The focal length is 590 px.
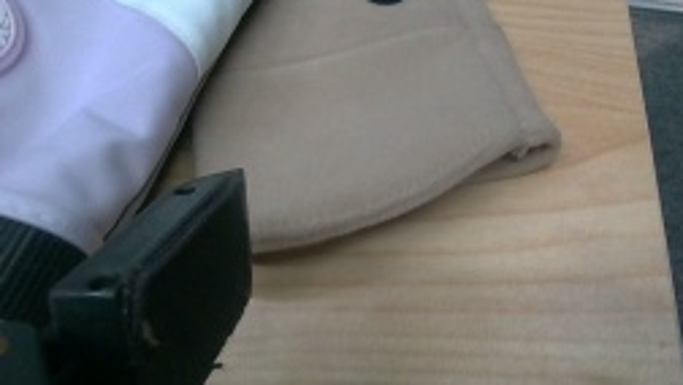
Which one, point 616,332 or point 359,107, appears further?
point 359,107

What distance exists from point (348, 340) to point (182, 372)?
0.050 meters

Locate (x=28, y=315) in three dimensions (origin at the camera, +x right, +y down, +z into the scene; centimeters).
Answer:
(-5.0, 2.0, 10.2)

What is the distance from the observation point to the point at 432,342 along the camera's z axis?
4.69 inches

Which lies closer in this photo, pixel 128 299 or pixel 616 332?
pixel 128 299

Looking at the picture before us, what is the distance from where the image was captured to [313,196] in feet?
0.430

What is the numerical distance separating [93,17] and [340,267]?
0.259ft

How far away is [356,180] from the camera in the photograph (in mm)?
131

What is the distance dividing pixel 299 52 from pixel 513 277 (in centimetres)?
8.0

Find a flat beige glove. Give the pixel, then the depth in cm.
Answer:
(388,85), 14.7 cm

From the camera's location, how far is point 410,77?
0.148m

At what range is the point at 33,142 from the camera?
0.400 feet

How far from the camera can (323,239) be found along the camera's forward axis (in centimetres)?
12.7

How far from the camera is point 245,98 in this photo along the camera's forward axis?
0.495ft

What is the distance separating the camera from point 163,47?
0.442ft

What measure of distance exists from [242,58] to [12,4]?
51 mm

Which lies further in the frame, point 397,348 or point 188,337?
point 397,348

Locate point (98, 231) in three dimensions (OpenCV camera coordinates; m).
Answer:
(-0.044, 0.007, 0.116)
